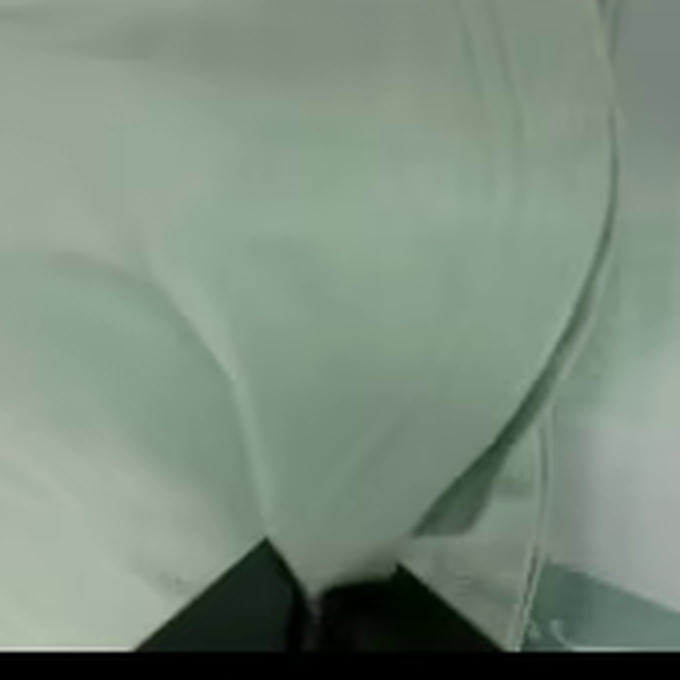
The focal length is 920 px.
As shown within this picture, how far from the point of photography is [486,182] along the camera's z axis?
0.183 metres

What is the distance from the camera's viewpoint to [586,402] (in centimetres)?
19.3

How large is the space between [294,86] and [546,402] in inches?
3.35

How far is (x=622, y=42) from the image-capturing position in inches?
6.29

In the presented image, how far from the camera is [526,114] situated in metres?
0.174

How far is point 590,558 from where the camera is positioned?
0.684 feet

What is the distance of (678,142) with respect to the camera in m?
0.162

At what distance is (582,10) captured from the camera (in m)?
0.161

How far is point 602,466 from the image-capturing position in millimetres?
196

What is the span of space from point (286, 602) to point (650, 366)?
0.281 feet

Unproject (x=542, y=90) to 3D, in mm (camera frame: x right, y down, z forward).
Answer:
(37, -46, 170)

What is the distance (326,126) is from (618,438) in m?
0.089

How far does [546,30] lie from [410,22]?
1.03 inches

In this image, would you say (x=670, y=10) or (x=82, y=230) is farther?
(x=82, y=230)

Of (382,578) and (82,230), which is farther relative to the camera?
(82,230)

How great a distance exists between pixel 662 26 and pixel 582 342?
61mm

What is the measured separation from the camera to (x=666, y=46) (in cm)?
15.6

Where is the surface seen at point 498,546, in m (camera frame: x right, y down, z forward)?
(0.037, 0.049, 0.217)

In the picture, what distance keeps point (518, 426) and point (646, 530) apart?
0.112 feet

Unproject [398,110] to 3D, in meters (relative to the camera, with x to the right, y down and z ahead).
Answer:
(0.012, -0.046, 0.185)
